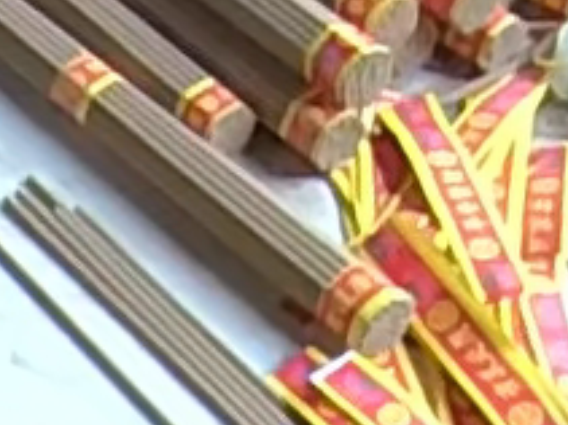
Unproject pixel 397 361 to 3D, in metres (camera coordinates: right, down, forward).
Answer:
(0.038, 0.051, 0.517)

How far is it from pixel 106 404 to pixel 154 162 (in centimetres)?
11.0

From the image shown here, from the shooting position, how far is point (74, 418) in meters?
0.49

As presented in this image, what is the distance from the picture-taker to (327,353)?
0.51 metres

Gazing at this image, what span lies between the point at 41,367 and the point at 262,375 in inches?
2.98

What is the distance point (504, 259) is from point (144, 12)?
193 millimetres

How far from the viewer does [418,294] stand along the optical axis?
524 mm

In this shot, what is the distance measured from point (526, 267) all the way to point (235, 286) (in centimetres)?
10.2

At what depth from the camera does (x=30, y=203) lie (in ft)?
1.86

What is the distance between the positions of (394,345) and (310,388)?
36 millimetres

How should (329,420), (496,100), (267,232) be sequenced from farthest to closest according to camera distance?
(496,100), (267,232), (329,420)

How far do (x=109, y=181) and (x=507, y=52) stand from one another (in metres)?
0.17

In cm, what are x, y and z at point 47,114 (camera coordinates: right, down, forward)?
(-9.5, -4.0, 59.9)

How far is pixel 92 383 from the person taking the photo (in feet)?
1.66

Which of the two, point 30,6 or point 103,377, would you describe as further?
point 30,6

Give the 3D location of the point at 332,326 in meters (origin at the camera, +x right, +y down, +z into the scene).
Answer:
(0.016, 0.039, 0.511)

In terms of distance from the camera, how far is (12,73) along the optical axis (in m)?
0.61

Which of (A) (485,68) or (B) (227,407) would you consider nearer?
(B) (227,407)

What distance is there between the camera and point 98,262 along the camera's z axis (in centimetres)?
54.5

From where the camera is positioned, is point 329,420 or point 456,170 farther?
point 456,170

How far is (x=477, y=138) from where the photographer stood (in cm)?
58.5

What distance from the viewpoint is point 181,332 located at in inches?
20.60

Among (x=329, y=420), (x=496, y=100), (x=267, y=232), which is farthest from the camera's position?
(x=496, y=100)
